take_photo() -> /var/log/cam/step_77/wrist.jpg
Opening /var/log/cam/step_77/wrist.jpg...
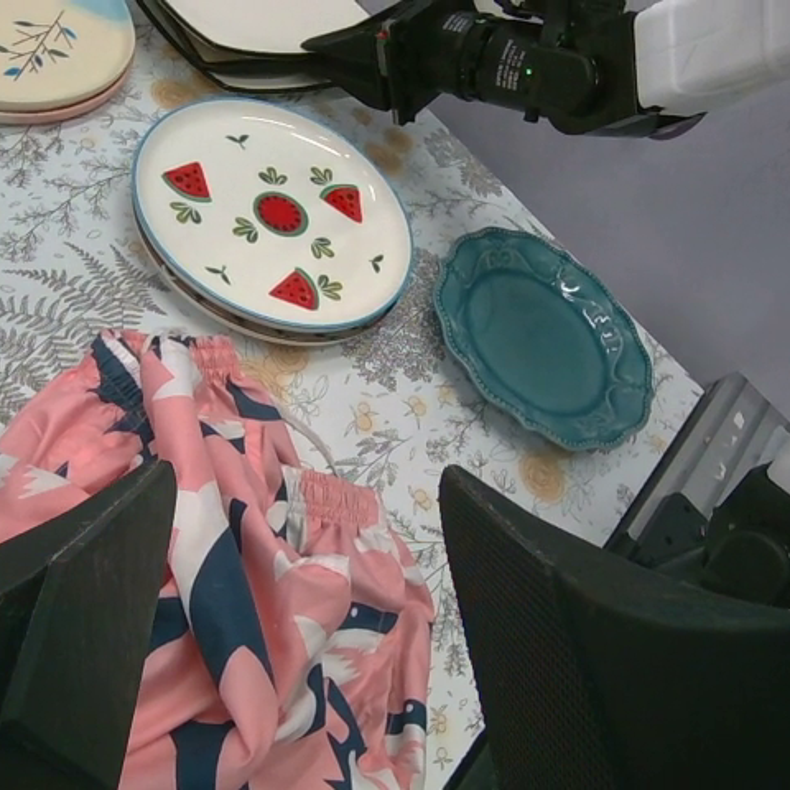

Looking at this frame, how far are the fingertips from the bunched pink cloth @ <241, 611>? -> 102 mm.
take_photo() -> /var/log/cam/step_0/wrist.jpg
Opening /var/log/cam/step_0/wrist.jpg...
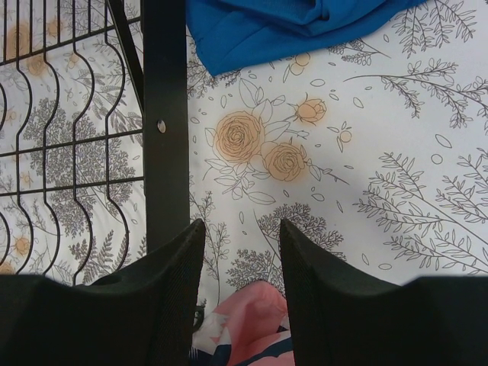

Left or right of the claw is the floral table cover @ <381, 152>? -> Right.
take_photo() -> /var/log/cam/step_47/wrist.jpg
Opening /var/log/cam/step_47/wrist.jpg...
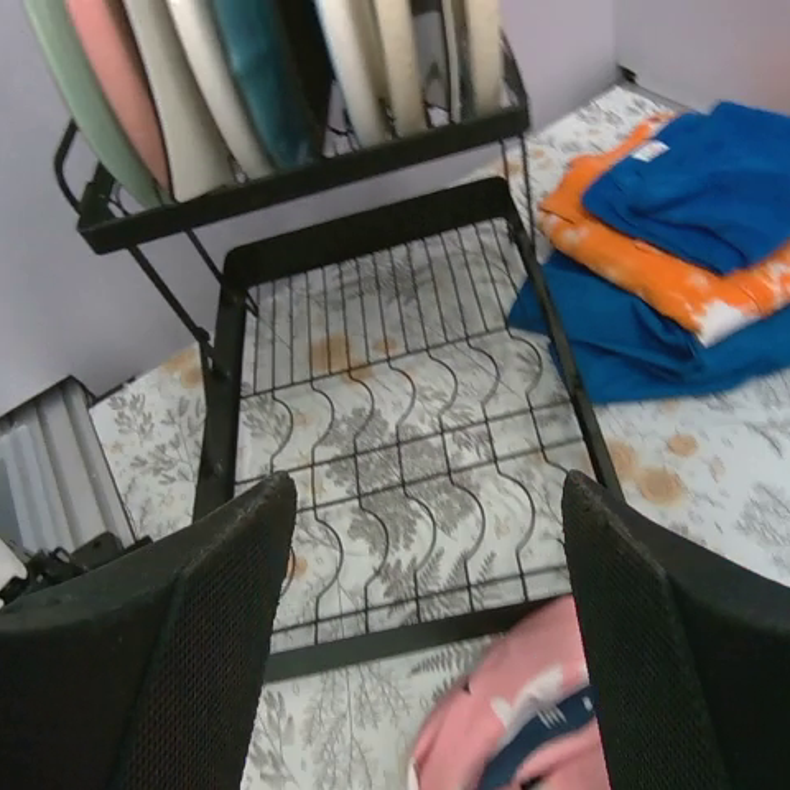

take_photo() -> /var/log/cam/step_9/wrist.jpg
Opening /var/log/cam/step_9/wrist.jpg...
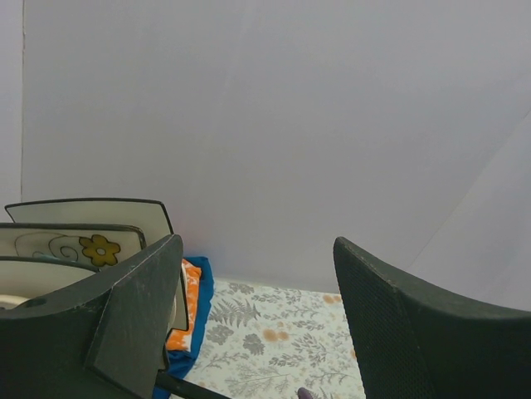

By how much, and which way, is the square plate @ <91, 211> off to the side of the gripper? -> Left: 205 mm.
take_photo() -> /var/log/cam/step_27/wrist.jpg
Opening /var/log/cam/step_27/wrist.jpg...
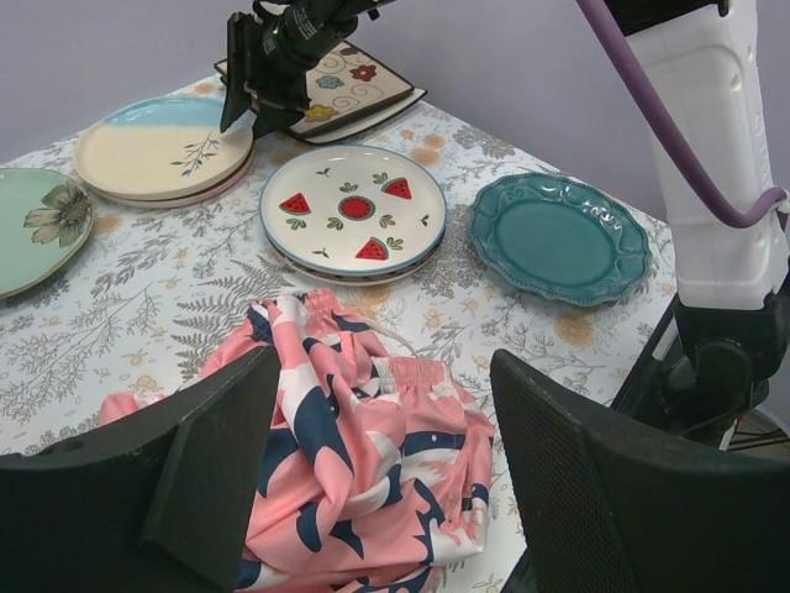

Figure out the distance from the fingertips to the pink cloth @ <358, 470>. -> 174 mm.
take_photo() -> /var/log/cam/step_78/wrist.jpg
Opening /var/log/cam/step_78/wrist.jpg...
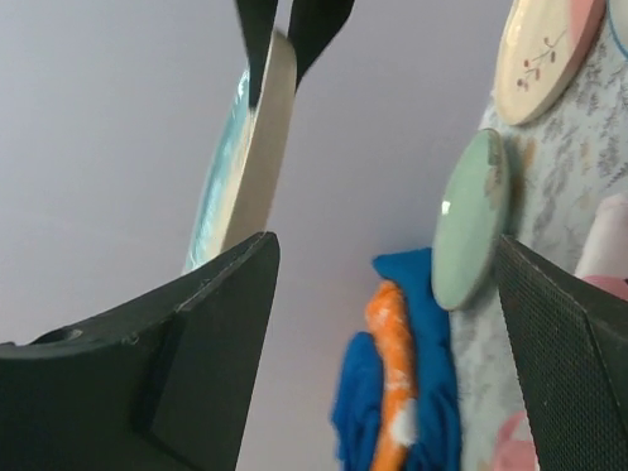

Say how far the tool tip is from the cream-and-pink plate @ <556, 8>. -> 391 mm.
